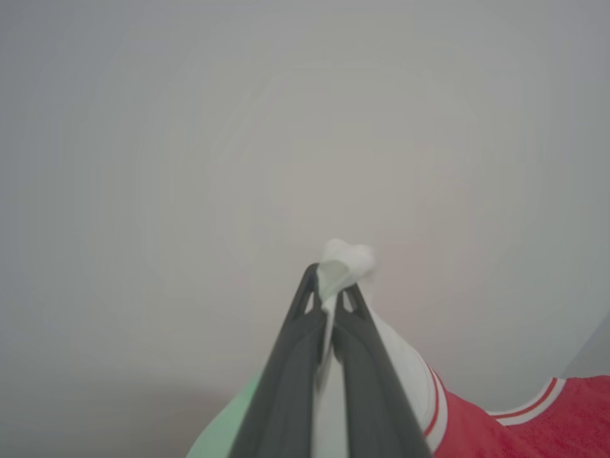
depth from camera for pixel x=2, y=341
Report lengths in m. No need to be exact. Just the number.

0.30

Compute the depth of pixel x=101, y=361 in camera coordinates. Report lengths in m. No need to be exact. Just the number.

0.32

What distance is pixel x=211, y=338 from the camera at? Report lengths in m. No need to be exact. Just the number.

0.33

Quick one: depth of pixel x=324, y=195? Report lengths in m. No need to be exact. Just the number.

0.32

